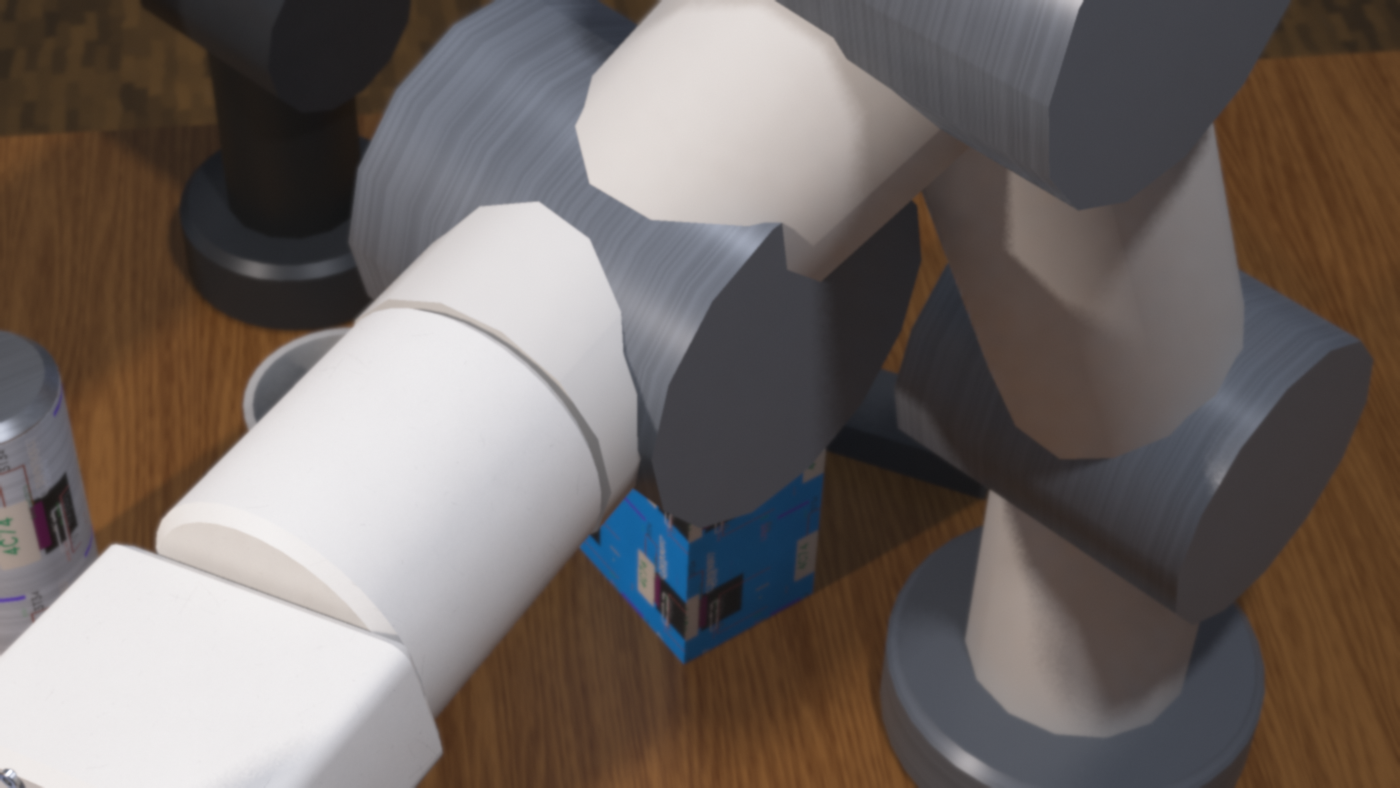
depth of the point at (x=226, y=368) Around 993 mm.
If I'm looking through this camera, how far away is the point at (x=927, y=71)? Around 524 mm.
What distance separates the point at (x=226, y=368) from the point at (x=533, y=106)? Around 415 mm.
